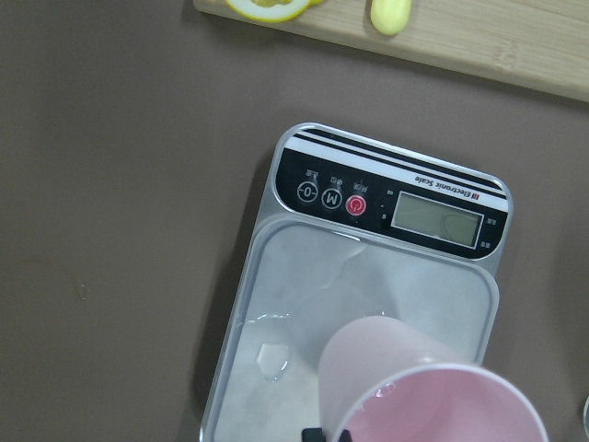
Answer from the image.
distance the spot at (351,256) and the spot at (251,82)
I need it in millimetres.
~119 millimetres
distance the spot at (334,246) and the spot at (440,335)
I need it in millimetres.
~79 millimetres
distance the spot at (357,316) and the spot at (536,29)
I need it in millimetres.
~202 millimetres
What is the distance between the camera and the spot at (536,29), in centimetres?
~25.6 centimetres
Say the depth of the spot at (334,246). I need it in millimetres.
~230 millimetres
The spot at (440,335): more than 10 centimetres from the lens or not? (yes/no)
Yes
